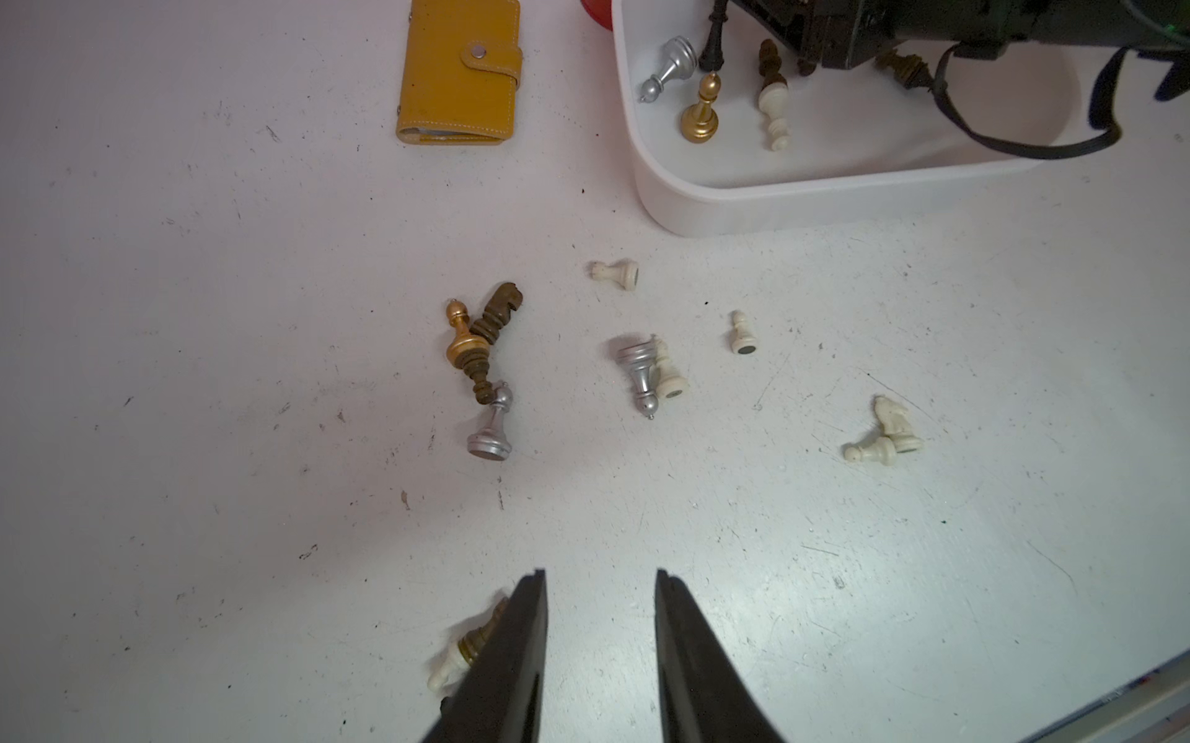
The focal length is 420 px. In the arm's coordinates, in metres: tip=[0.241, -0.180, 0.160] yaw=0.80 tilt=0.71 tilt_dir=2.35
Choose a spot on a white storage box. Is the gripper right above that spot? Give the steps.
White storage box: at (877, 158)
Spot straight below the gripper: (594, 524)
Gap right in the picture ≈ 0.195 m
Gap up in the picture ≈ 0.221 m
Picture right, in the arm's axes = (cos(yaw), sin(yaw)) = (cos(0.80), sin(0.80)) = (0.697, 0.717)
Picture up, in the arm's axes = (-sin(yaw), cos(yaw)) = (-0.717, 0.697)
Move = gap right × picture right + gap up × picture up = 0.195 × (0.697, 0.717) + 0.221 × (-0.717, 0.697) = (-0.023, 0.294) m
New position = tip + move = (0.241, -0.180) + (-0.023, 0.294) = (0.218, 0.114) m
Distance to move = √((-0.023)² + 0.294²) = 0.295 m
Lined up (within 0.02 m)? 0.295 ≥ 0.02, so no
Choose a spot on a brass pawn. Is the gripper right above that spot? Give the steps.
Brass pawn: at (700, 119)
Spot straight below the gripper: (594, 524)
Gap right in the picture ≈ 0.071 m
Gap up in the picture ≈ 0.241 m
Picture right, in the arm's axes = (cos(yaw), sin(yaw)) = (cos(0.80), sin(0.80)) = (0.697, 0.717)
Picture up, in the arm's axes = (-sin(yaw), cos(yaw)) = (-0.717, 0.697)
Move = gap right × picture right + gap up × picture up = 0.071 × (0.697, 0.717) + 0.241 × (-0.717, 0.697) = (-0.123, 0.219) m
New position = tip + move = (0.241, -0.180) + (-0.123, 0.219) = (0.118, 0.039) m
Distance to move = √((-0.123)² + 0.219²) = 0.251 m
Lined up (within 0.02 m)? 0.251 ≥ 0.02, so no
